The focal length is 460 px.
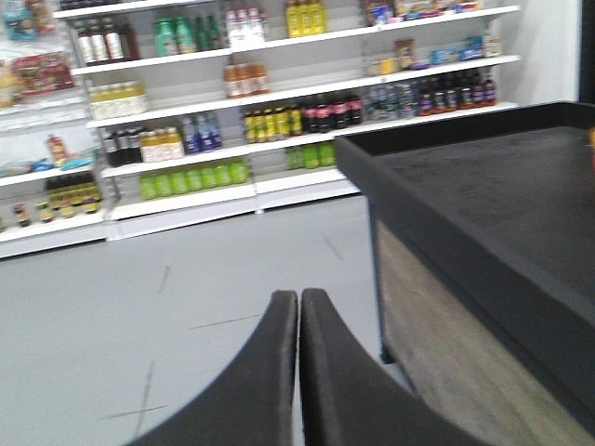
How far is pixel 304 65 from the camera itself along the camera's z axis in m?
3.034

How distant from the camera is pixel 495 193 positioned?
3.116 ft

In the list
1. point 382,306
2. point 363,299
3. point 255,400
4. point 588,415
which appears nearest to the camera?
point 255,400

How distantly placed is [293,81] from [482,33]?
4.368 ft

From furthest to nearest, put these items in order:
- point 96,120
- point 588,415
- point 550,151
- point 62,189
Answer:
point 62,189, point 96,120, point 550,151, point 588,415

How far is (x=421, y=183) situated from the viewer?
1058mm

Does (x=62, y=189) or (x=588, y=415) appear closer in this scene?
(x=588, y=415)

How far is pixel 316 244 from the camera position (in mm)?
2395

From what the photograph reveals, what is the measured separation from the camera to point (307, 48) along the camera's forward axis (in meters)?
2.993

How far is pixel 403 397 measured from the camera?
0.072m

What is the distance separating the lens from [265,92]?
290.7 cm

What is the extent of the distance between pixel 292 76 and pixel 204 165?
0.828 metres

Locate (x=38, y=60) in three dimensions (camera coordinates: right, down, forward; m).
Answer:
(-1.519, -0.875, 2.746)

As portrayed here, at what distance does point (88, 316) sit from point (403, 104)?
7.289ft

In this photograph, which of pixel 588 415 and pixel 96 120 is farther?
pixel 96 120

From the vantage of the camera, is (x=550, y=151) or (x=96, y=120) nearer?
(x=550, y=151)

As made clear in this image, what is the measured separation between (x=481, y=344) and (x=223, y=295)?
138.5cm

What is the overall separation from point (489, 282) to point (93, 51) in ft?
8.426

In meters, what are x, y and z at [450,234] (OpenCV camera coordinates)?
(0.230, 0.039, 0.688)

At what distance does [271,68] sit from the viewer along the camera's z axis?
3.003 metres

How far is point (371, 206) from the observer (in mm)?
1281

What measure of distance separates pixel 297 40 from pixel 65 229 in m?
1.760

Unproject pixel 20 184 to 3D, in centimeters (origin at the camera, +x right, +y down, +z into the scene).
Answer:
(-174.8, -15.4, 295.9)
